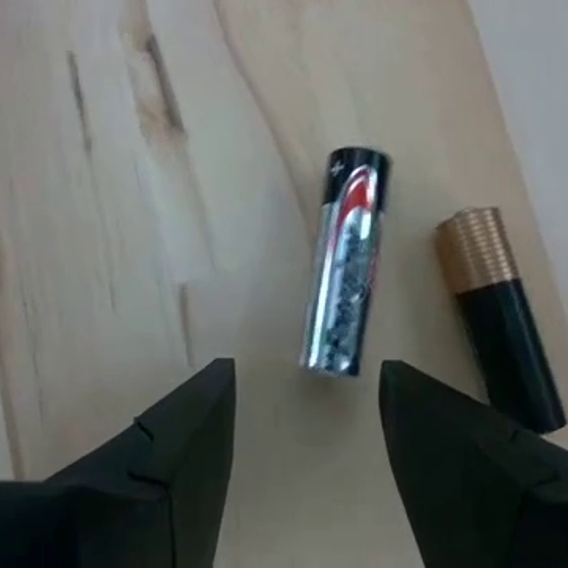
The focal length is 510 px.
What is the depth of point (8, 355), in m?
0.117
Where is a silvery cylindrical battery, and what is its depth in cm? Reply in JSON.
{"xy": [358, 164], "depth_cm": 11.0}
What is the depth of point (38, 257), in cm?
12.0
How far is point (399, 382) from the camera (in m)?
0.089
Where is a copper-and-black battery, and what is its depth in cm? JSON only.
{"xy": [474, 250], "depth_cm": 11.0}
